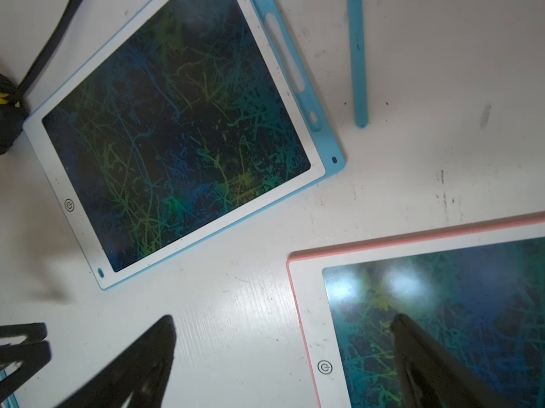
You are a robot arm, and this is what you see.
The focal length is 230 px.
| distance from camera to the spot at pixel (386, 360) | 185 mm |
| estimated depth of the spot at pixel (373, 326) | 183 mm |
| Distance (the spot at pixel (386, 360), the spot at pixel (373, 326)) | 29 mm |
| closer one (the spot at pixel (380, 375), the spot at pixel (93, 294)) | the spot at pixel (380, 375) |
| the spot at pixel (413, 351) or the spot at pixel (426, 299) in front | the spot at pixel (413, 351) |
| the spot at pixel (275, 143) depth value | 182 mm |
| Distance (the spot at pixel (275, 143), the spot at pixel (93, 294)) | 251 mm |
